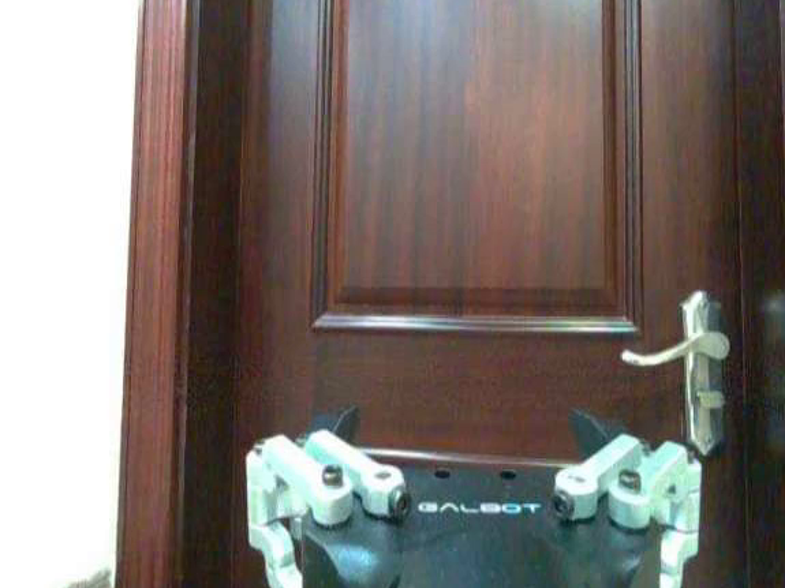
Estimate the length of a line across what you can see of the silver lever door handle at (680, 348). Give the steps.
True size ≈ 12.1 cm
Opposite edges: (621, 354), (730, 344)
Apparent size = √((730 - 621)² + (354 - 344)²) = 109 px
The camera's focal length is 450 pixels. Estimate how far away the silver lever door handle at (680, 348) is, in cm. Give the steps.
Depth = focal length · true size / apparent size = 450 · 12.1 / 109 = 50.0 cm
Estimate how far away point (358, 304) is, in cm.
63.6
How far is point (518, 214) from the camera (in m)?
0.605
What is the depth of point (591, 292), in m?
0.585
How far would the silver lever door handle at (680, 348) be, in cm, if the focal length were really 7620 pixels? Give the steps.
Depth = focal length · true size / apparent size = 7620 · 12.1 / 109 = 845.9 cm
